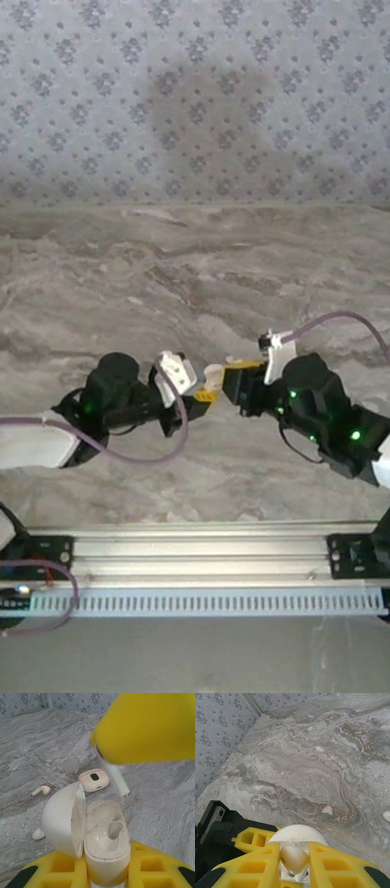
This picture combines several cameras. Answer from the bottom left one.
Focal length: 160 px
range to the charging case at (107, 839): 0.07 meters
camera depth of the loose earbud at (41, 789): 0.28 meters
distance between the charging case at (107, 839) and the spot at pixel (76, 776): 0.27 meters
